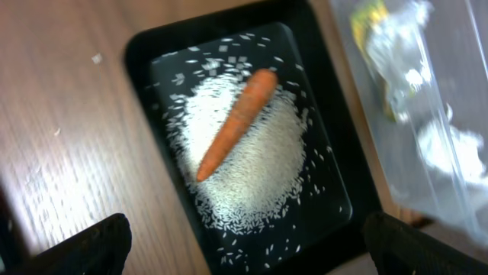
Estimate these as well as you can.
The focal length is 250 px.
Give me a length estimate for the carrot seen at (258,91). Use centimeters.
Lengthwise, the carrot seen at (258,91) comes in at around 12 cm.
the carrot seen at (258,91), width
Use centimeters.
The carrot seen at (258,91) is roughly 2 cm across.
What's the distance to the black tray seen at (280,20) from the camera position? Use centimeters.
The depth of the black tray seen at (280,20) is 27 cm.
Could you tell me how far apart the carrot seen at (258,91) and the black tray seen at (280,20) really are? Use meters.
A string stretched from the carrot seen at (258,91) to the black tray seen at (280,20) would measure 0.09 m.
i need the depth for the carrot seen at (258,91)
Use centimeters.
The range from the camera to the carrot seen at (258,91) is 24 cm.
